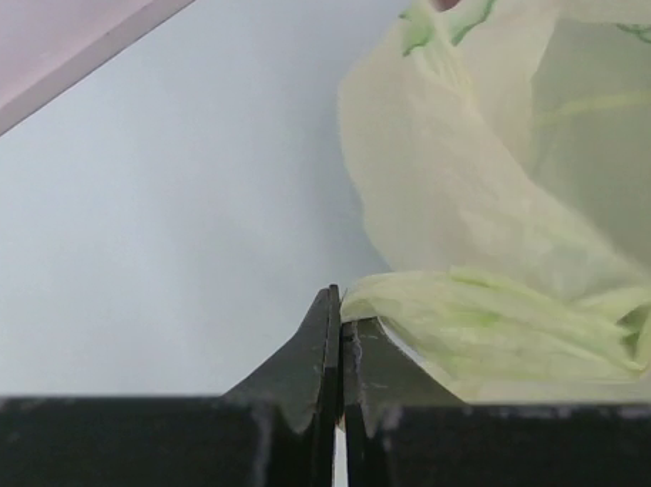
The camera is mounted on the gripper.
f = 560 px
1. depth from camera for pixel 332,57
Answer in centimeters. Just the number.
41.5
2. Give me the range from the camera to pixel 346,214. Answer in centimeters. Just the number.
39.5
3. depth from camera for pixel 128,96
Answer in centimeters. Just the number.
45.8
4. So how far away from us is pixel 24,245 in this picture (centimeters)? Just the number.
46.5
